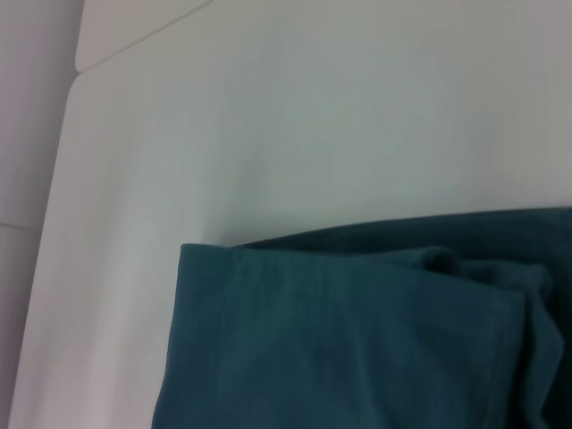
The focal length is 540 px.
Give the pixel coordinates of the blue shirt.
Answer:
(357, 340)

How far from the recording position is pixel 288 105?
0.374 meters

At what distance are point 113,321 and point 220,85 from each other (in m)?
0.235

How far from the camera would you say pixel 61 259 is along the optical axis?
612 millimetres

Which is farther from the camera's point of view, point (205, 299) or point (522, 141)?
point (205, 299)

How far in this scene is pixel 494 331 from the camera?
222 mm

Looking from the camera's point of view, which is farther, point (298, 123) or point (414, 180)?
point (298, 123)

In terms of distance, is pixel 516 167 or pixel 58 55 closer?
pixel 516 167

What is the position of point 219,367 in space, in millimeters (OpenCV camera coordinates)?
(-43, 91, 328)

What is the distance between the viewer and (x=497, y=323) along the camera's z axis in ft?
0.728

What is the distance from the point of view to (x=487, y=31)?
0.273 metres

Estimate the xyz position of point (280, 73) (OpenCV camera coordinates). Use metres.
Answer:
(-0.008, -0.102, 0.387)

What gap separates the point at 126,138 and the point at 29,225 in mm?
267

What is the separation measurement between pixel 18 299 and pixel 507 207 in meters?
0.660

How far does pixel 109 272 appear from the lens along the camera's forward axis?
0.521 m

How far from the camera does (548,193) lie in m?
0.233

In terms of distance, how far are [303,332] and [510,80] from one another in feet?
0.537

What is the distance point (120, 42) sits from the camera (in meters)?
0.605
